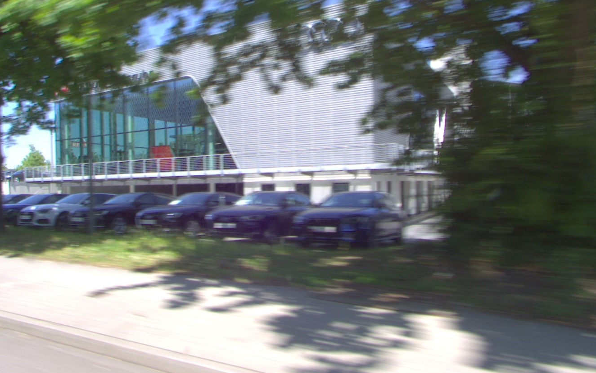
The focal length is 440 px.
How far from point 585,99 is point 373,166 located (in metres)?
17.6

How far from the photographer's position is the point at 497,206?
591 cm

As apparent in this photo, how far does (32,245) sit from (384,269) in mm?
7672

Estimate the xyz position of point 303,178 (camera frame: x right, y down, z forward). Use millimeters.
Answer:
(245, -472, 27672)

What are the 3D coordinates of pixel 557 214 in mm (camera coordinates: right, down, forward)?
(3016, 321, 5532)

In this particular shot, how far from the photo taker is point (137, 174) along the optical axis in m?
31.5

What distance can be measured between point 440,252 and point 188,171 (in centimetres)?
2453

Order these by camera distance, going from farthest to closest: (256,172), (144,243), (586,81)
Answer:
(256,172) → (144,243) → (586,81)

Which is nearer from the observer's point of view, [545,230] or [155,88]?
[545,230]

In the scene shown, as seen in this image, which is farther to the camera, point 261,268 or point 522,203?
point 261,268

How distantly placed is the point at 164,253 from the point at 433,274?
454 cm

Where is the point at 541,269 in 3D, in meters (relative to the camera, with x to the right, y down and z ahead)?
(2.87, 0.95, 5.57)

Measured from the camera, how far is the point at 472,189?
616cm

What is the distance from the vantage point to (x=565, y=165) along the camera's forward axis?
5505mm

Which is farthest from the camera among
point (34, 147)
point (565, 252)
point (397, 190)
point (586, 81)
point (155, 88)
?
point (34, 147)

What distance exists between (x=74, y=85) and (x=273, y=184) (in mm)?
19264

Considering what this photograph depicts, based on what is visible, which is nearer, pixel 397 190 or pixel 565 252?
pixel 565 252

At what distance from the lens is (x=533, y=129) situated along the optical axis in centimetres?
621

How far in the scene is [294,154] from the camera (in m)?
27.6

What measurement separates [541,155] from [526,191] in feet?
1.56

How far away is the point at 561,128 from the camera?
216 inches

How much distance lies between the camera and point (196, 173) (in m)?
29.0

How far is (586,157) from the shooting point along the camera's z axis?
18.1ft
